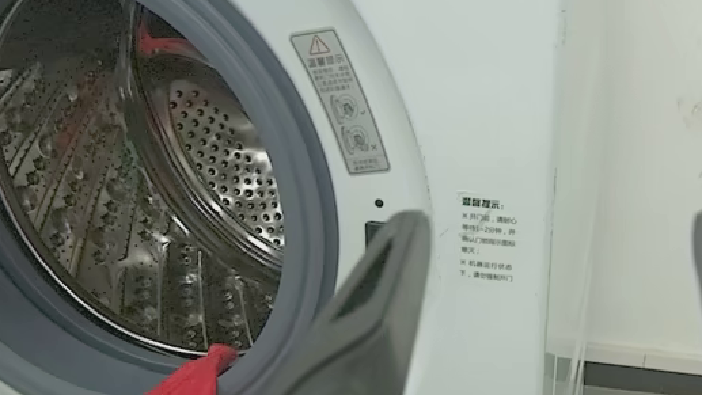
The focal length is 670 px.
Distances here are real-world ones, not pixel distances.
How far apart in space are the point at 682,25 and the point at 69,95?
28.48 inches

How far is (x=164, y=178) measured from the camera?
913mm

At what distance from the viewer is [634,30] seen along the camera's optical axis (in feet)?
2.75

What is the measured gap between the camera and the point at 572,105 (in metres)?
0.36

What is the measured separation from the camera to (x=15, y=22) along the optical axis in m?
0.58

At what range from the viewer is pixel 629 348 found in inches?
38.34

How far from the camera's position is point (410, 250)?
104 millimetres

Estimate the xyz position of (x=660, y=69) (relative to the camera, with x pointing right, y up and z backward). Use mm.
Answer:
(411, 177, -841)

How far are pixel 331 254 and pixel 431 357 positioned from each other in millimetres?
85

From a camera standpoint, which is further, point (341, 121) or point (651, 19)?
point (651, 19)

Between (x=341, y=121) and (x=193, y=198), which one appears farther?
(x=193, y=198)

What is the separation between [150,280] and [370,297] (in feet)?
2.49

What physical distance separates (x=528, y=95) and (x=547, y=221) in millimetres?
67

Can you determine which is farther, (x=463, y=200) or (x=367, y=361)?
(x=463, y=200)

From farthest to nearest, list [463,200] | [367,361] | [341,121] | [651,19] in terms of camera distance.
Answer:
[651,19] > [341,121] > [463,200] > [367,361]

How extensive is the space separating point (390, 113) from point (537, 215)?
96 mm

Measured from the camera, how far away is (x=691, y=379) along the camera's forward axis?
93.6 cm

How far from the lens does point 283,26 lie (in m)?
0.38

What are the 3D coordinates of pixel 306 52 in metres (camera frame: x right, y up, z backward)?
(-0.022, 0.079, -0.380)

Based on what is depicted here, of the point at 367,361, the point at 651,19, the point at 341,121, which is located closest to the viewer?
the point at 367,361

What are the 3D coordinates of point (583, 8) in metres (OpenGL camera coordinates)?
(0.127, 0.108, -0.358)

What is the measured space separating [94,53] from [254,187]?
0.716 ft

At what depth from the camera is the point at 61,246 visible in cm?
72.1
